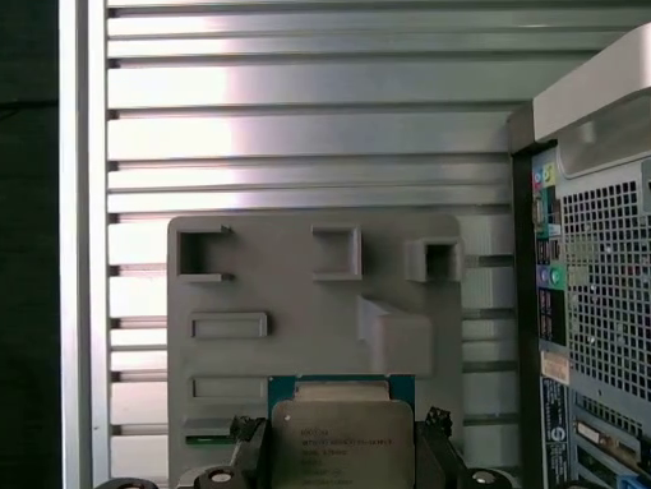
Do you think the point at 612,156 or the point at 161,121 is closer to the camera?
the point at 612,156
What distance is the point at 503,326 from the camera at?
38.7 centimetres
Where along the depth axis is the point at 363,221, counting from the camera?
38.2 centimetres
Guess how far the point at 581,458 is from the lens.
35.1 centimetres
